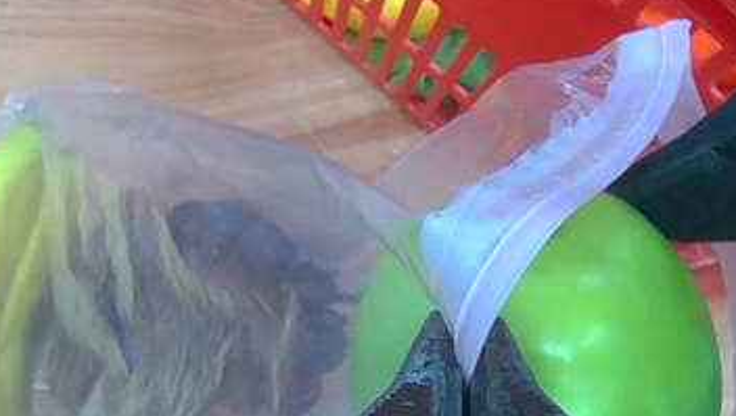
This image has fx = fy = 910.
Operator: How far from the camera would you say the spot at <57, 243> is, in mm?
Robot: 374 mm.
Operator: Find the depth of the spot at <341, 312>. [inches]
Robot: 14.5 in.
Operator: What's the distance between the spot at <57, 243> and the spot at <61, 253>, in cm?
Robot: 0.5 cm.
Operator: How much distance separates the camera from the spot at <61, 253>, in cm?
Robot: 37.4 cm.
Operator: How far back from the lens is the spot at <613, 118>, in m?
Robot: 0.169 m.
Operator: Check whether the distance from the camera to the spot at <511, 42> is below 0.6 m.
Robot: Yes.
